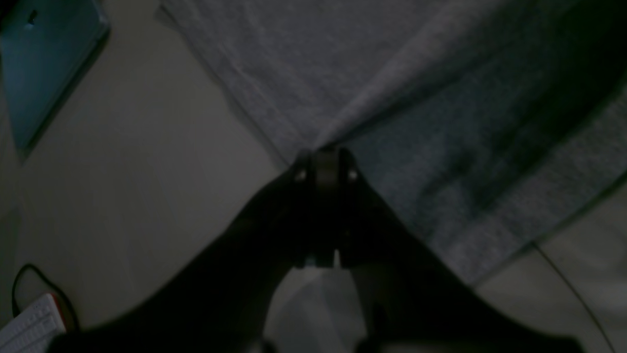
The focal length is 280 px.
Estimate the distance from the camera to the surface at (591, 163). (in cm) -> 13.8 centimetres
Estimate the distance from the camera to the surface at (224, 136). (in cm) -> 25.6 centimetres
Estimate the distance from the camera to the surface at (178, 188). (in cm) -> 27.4 centimetres
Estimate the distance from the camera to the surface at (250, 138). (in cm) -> 24.4 centimetres
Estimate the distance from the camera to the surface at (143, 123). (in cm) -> 30.1 centimetres
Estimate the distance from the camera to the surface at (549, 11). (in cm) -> 14.5 centimetres
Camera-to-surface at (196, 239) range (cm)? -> 25.9 centimetres
